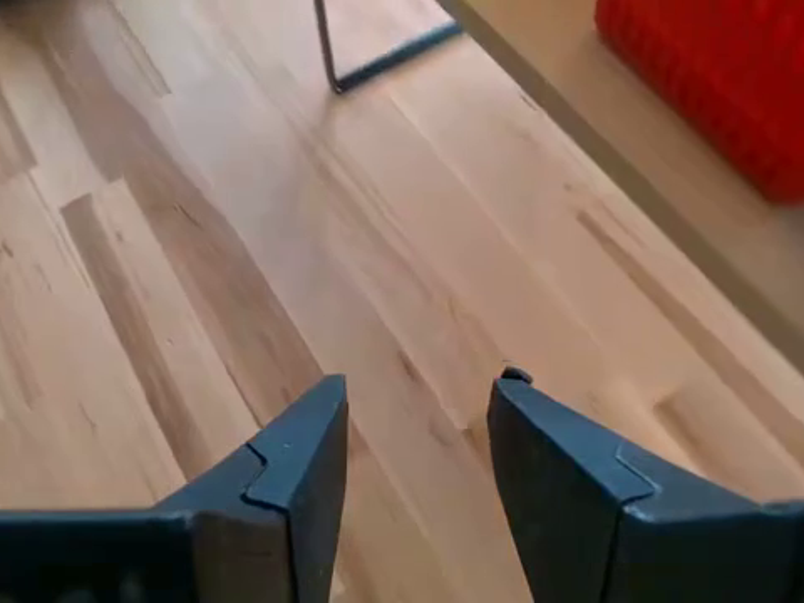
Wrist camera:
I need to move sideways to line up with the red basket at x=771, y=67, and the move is 0.092 meters to the right.
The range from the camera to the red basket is 0.137 meters.
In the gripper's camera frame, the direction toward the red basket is up.
